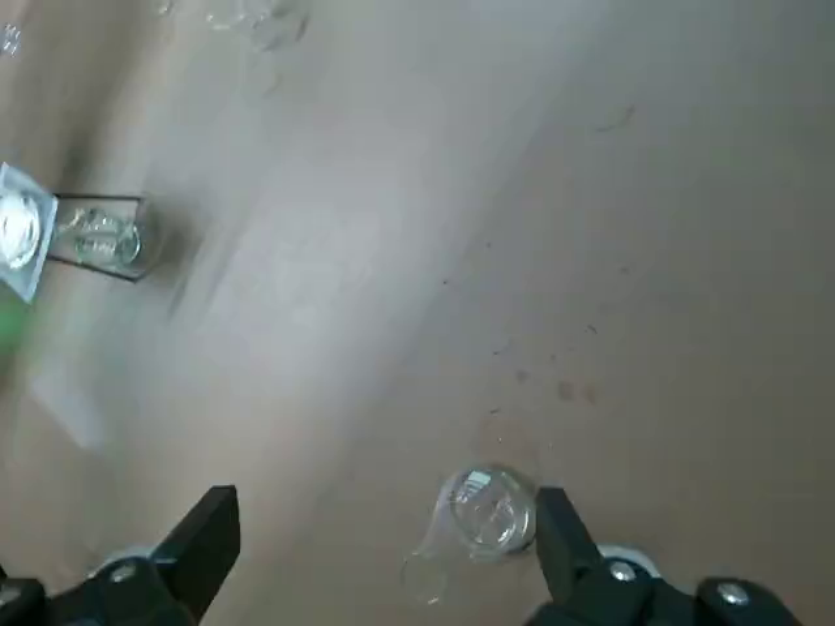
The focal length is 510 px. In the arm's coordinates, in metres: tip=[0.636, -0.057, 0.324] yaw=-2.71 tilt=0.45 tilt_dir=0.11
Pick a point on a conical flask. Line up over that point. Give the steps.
Conical flask: at (485, 506)
Where the gripper would land: (563, 383)
Error right in the image ≈ -0.073 m
Error up in the image ≈ -0.120 m
Image right, in the arm's axes = (cos(yaw), sin(yaw)) = (cos(-2.71), sin(-2.71)) = (-0.908, -0.418)
Image up, in the arm's axes = (-sin(yaw), cos(yaw)) = (0.418, -0.908)
Move = error right × image right + error up × image up = -0.073 × (-0.908, -0.418) + (-0.120) × (0.418, -0.908) = (0.016, 0.139) m
New position = tip + move = (0.636, -0.057) + (0.016, 0.139) = (0.652, 0.082) m
Length of the move = √(0.016² + 0.139²) = 0.140 m
Already lined up (within 0.02 m)? 0.140 ≥ 0.02, so no
